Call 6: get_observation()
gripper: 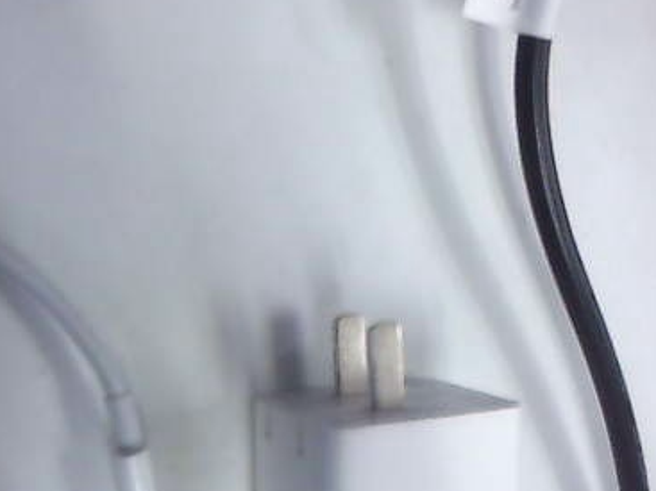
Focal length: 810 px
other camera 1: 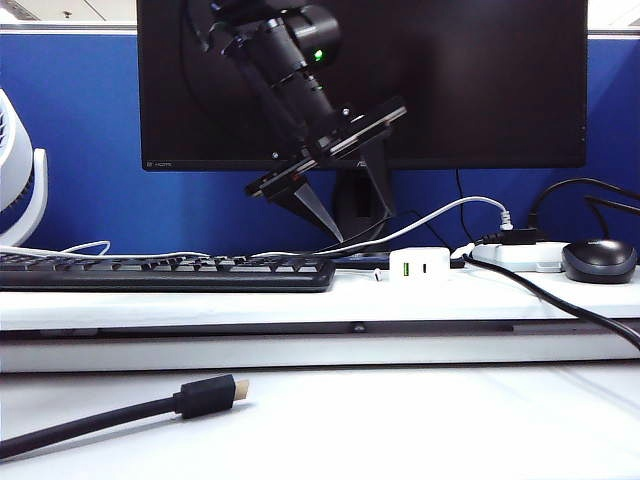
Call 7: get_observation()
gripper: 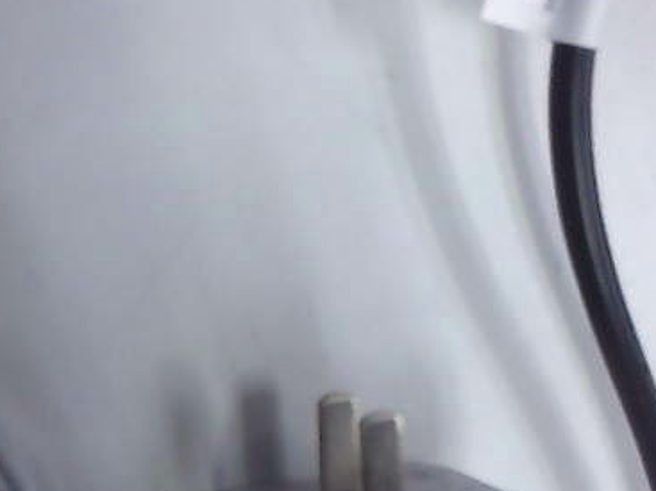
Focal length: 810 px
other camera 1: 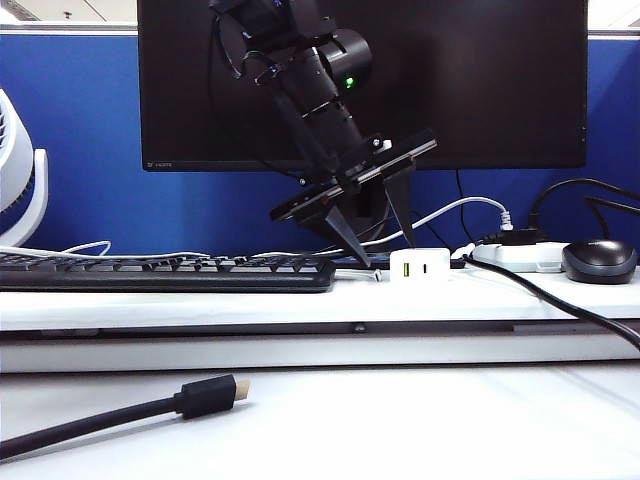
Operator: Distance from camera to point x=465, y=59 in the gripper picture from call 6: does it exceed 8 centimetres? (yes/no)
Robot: yes
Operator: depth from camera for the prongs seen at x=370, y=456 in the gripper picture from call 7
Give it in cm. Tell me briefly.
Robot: Roughly 11.5 centimetres from the viewpoint.
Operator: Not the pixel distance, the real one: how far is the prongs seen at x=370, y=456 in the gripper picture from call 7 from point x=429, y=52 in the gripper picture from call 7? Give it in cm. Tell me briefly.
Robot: About 6.7 centimetres, straight-line.
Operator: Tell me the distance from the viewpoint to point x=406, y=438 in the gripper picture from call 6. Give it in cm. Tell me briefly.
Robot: Close to 14.3 centimetres.
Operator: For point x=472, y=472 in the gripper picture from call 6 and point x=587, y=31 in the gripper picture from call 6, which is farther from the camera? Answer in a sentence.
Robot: Point x=587, y=31 in the gripper picture from call 6 is deeper.
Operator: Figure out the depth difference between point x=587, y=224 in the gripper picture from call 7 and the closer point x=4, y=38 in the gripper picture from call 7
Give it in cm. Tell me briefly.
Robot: Just about 3.0 centimetres.
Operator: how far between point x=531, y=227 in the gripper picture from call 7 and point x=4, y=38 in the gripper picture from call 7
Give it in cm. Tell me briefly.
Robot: Around 9.4 centimetres.
